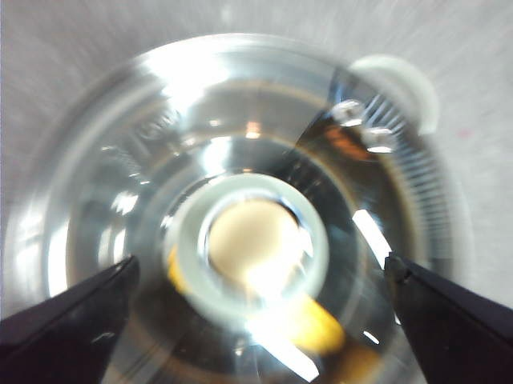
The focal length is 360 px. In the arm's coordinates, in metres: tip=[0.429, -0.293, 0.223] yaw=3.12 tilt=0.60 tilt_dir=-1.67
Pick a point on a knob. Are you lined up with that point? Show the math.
Knob: pixel (249, 246)
Where the gripper would land, going straight down: (260, 267)
Gap right in the image: about -0.004 m
Gap up in the image: about 0.008 m
Image right, in the arm's axes = (cos(yaw), sin(yaw)) = (cos(3.12), sin(3.12)) = (-1.000, 0.022)
Image up, in the arm's axes = (-sin(yaw), cos(yaw)) = (-0.022, -1.000)
Move = gap right * image right + gap up * image up = -0.004 * (-1.000, 0.022) + 0.008 * (-0.022, -1.000) = (0.004, -0.008) m
Goal = tip + move = (0.429, -0.293) + (0.004, -0.008) = (0.433, -0.301) m
Distance to move = sqrt(0.004^2 + (-0.008)^2) = 0.009 m
Lined up (within 0.02 m)? 0.009 < 0.02, so yes
